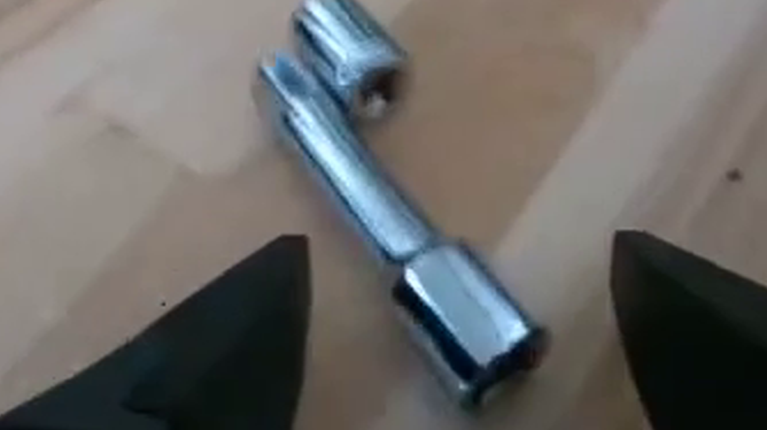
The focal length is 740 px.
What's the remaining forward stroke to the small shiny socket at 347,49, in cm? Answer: It's 2.9cm.
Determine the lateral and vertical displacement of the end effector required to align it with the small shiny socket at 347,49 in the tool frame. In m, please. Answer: It's 0.018m to the left and 0.025m up.
